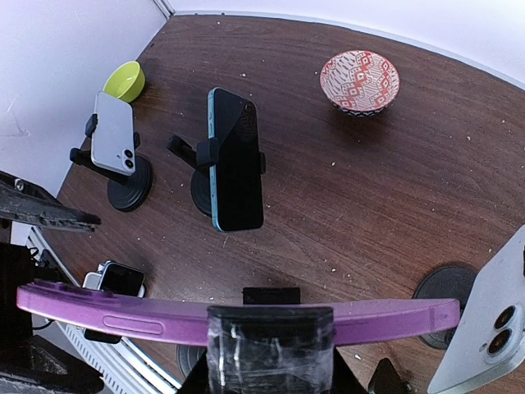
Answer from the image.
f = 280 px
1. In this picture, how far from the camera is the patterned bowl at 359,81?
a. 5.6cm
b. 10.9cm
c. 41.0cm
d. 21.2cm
c. 41.0cm
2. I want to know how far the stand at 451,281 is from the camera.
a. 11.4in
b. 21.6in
a. 11.4in
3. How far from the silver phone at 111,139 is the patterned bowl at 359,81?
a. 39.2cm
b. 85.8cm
a. 39.2cm
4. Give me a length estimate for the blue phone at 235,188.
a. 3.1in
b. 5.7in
b. 5.7in
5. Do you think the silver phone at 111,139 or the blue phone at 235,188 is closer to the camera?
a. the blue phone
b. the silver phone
a. the blue phone
